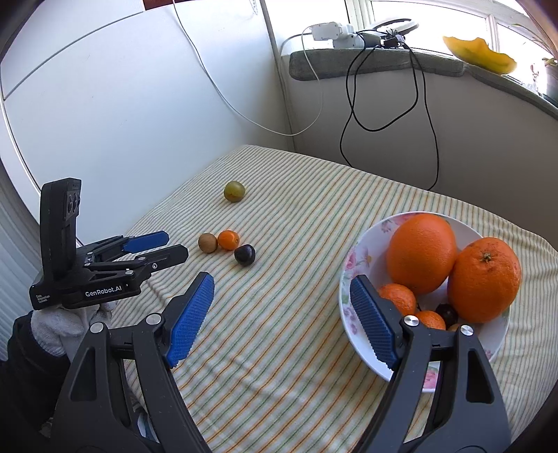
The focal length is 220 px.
Prompt: Give me the depth of the spot at pixel (357, 114). Measure in millimeters. Tell me briefly.
Response: The depth is 430 mm.

Prompt: How far does the spot at pixel (268, 37) lie from the point of view of this shot in millimeters? Tell me briefly.
Response: Its depth is about 416 mm.

Prompt: In this picture, how far from the camera is the spot at pixel (165, 273) in millimeters? Tell me briefly.
Response: The depth is 252 mm.

Prompt: In the actual world, the spot at pixel (378, 225) is how far from the spot at pixel (428, 201) in millimeters? Tell me briefly.
Response: They're about 118 mm apart.

Prompt: I'd like the distance from the camera to the spot at pixel (378, 225). Measure in millimeters. Tell me briefly.
Response: The spot at pixel (378, 225) sits about 196 mm away.

Prompt: please estimate depth for the spot at pixel (301, 327)
Measure in millimeters. Tell me briefly.
Response: Roughly 173 mm.

